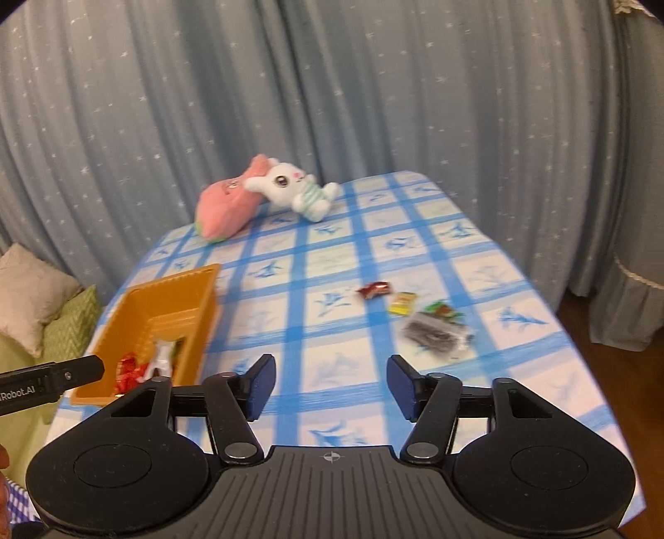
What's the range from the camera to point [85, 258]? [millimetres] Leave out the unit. 991
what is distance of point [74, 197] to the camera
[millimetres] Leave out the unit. 833
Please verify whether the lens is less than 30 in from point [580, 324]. No
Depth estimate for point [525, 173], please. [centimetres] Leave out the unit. 91.2
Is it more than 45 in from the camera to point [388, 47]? No
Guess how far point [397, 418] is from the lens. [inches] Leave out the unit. 11.4
